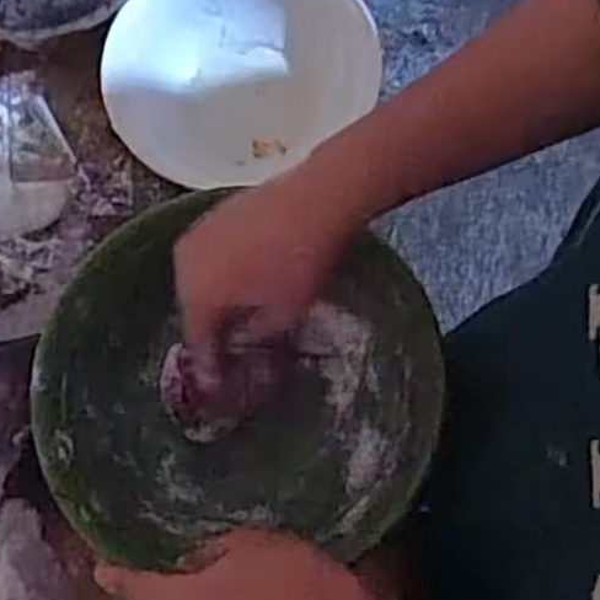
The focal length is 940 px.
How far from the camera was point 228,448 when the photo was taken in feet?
2.080

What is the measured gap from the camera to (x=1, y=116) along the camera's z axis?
719mm

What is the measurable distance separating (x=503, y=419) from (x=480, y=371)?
0.033 meters

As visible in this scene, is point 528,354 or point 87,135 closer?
point 528,354

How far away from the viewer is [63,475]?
558 millimetres

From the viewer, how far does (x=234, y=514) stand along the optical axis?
619 mm

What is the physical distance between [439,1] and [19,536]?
4.402 feet

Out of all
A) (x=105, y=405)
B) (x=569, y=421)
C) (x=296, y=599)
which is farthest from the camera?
(x=105, y=405)

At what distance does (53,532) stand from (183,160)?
0.273m

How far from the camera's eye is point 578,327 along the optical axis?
56.4 cm

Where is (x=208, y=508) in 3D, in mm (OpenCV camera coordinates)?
(-60, 137, 620)

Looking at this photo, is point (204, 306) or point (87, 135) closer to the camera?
point (204, 306)

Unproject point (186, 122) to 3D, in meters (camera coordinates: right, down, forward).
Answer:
(-0.082, -0.128, 0.689)

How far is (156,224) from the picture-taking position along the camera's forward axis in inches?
23.36

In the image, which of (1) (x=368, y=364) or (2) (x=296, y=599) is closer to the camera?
(2) (x=296, y=599)

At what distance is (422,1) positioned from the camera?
165.5 cm

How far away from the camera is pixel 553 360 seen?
0.558 meters

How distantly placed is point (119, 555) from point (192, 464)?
10.2 centimetres

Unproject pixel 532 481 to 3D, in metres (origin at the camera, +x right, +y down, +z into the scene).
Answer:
(0.135, 0.105, 0.539)

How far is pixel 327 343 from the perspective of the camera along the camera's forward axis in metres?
0.639

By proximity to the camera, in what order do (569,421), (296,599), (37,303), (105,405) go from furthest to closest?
(37,303) → (105,405) → (569,421) → (296,599)

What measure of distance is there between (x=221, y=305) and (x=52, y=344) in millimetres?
134
